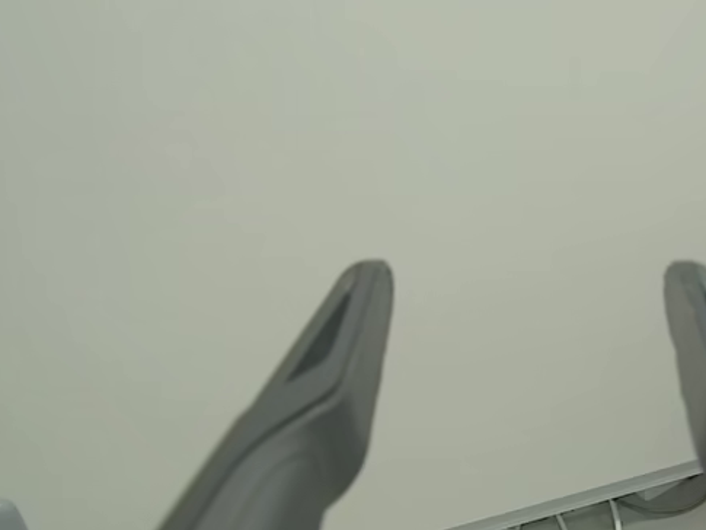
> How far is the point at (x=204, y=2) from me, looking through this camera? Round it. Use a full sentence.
The point at (x=204, y=2) lies at roughly 0.65 metres from the camera.
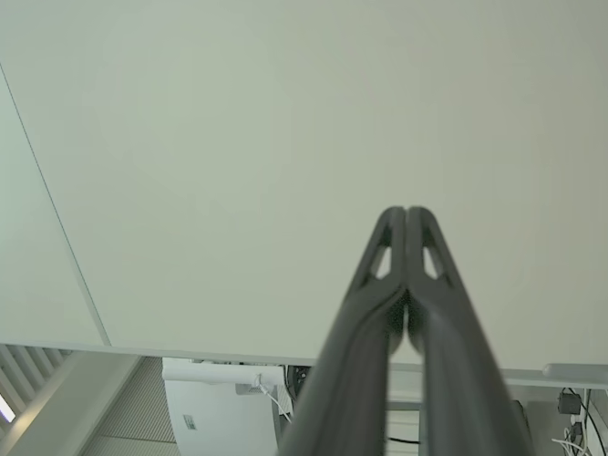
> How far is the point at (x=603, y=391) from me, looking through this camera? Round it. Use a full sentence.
The point at (x=603, y=391) lies at roughly 1.15 metres from the camera.
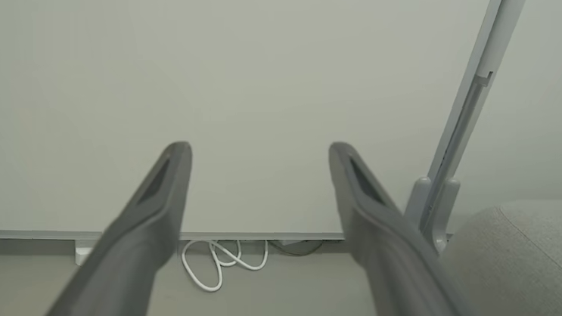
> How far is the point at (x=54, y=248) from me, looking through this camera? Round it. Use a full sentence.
The point at (x=54, y=248) lies at roughly 0.82 metres from the camera.
